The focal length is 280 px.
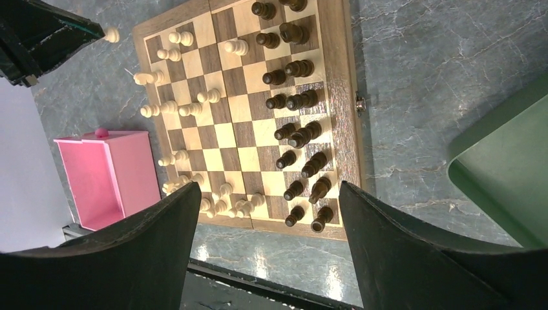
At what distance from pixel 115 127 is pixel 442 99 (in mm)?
503

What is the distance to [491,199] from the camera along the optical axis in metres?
0.243

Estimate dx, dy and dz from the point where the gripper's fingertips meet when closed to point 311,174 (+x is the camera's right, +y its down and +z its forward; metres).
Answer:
(0.039, 0.000, 0.115)

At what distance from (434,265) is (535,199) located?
251 mm

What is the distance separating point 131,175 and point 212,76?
8.62 inches

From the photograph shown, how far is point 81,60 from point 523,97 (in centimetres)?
61.4

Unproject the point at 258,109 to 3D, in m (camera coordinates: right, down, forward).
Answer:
(-0.016, -0.052, 0.313)

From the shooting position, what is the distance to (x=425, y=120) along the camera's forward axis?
0.259 m

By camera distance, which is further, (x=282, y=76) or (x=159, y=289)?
(x=282, y=76)

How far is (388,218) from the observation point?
0.093 metres

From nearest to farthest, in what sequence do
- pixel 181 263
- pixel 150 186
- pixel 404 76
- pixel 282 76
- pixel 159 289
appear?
1. pixel 159 289
2. pixel 181 263
3. pixel 404 76
4. pixel 282 76
5. pixel 150 186

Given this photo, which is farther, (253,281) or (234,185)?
(253,281)

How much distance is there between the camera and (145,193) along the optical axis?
1.497 ft

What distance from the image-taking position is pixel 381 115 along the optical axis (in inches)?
10.89

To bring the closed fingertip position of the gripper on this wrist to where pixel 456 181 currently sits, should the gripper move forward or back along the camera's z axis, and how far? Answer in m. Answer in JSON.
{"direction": "forward", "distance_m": 0.067}

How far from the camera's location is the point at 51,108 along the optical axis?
23.37 inches

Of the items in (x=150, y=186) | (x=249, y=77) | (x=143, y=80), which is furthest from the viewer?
(x=150, y=186)

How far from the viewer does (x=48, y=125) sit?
2.029 ft

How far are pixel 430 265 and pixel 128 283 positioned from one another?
77 mm

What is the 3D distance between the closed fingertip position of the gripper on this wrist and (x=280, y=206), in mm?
192

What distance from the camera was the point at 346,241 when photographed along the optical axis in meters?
0.335

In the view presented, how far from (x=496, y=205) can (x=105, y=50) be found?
1.844 ft

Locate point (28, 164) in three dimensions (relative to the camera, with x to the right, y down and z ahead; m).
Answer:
(-0.581, 0.021, 0.655)

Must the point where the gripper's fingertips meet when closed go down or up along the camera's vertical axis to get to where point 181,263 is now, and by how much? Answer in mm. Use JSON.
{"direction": "down", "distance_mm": 28}

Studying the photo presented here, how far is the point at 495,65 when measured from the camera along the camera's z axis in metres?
0.224

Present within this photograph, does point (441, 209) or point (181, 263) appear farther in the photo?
point (441, 209)

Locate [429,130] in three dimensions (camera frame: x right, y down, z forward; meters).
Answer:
(0.147, -0.023, 0.260)
